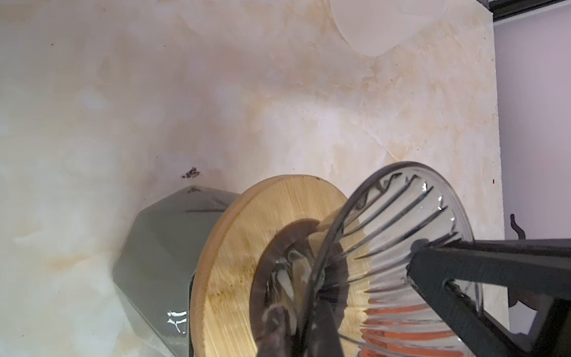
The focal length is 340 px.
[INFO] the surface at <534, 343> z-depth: 15 cm
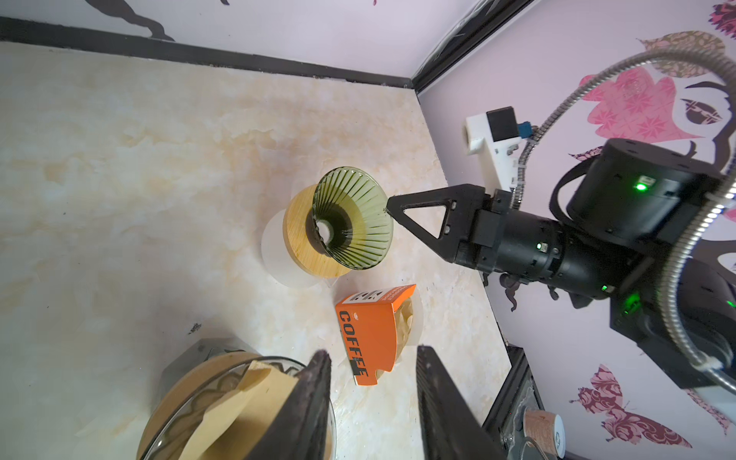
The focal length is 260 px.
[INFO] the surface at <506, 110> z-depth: 24 cm
